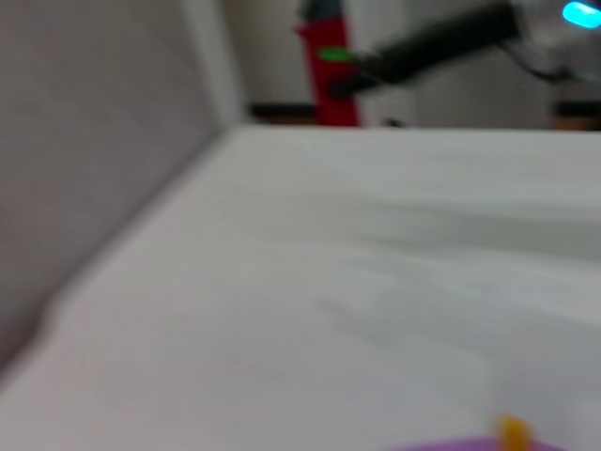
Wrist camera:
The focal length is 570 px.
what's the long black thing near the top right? It's a dark, elongated object that looks like part of a robot arm, but it's too blurry to be sure.
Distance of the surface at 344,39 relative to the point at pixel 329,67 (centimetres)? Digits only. 9.8
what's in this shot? A blurry view across a white tabletop, with a grey surface on the left, a dark arm-like object and something red at the far side, and a bit of purple and orange at the bottom edge.
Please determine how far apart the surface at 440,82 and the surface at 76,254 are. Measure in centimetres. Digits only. 80.6
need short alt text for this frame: Out-of-focus white table seen from a gripper or wrist camera.
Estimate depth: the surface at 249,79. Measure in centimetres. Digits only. 264.7
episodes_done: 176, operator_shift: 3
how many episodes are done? 176 episodes
